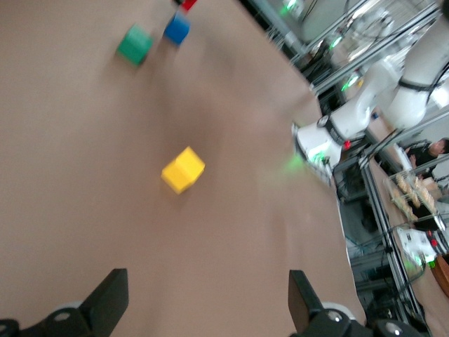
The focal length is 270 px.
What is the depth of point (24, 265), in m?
0.301
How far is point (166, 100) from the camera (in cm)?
61.0
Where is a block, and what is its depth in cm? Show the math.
Location: (136, 43)
Edges: (126, 58), (145, 32)
Apparent span = √((145 − 126)² + (58 − 32)²) = 32 px
Real span ≈ 6.7 cm
Distance = focal length × real span / apparent span = 270 × 6.7 / 32 = 56.5 cm
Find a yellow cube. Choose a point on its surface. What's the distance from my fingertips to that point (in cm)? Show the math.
Where the fingertips would meet: pixel (209, 274), depth ≈ 16.4 cm
Yellow cube: pixel (181, 173), depth ≈ 47.9 cm
Forward = object depth − fingertip depth = 47.9 − 16.4 = 31.5 cm
Right of the fingertips ≈ -6.9 cm
Down from the fingertips ≈ -5.8 cm
Total distance = √(forward² + right² + down²) = √(31.5² + (-6.9)² + (-5.8)²) = 32.8 cm
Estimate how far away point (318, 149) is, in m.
1.020
